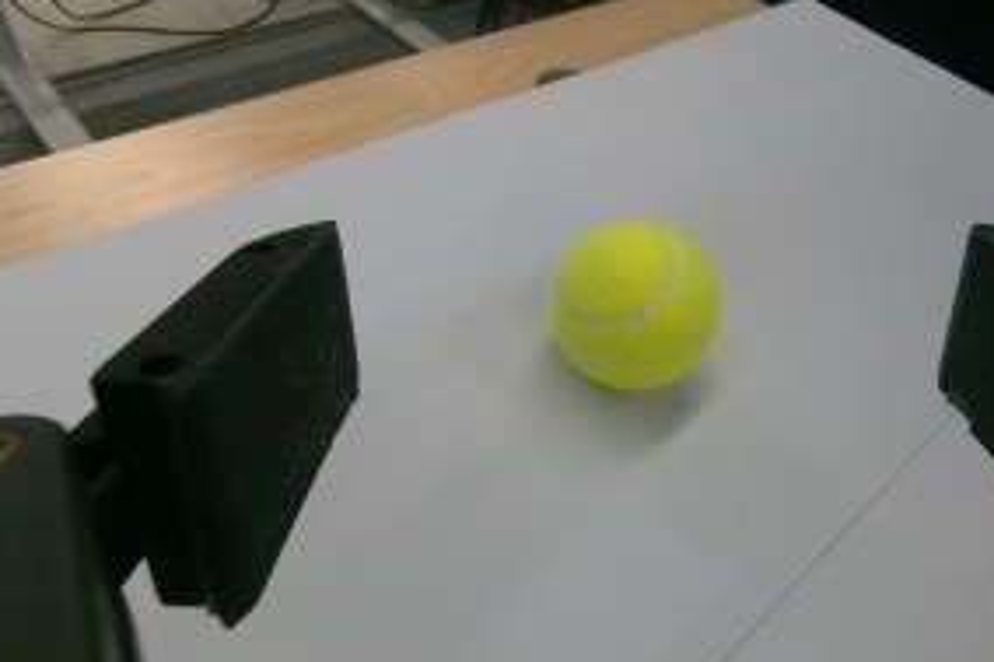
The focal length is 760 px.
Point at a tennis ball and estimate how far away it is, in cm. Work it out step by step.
Location: (635, 295)
Edge pixels: (551, 306), (719, 306)
Span in pixels = 719 - 551 = 168 px
True span ~ 6.3 cm
Depth = focal length * true span / span in pixels = 760 * 6.3 / 168 = 28.5 cm
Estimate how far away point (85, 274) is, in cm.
31.6
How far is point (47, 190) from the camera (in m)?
0.376
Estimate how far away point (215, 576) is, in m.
0.074
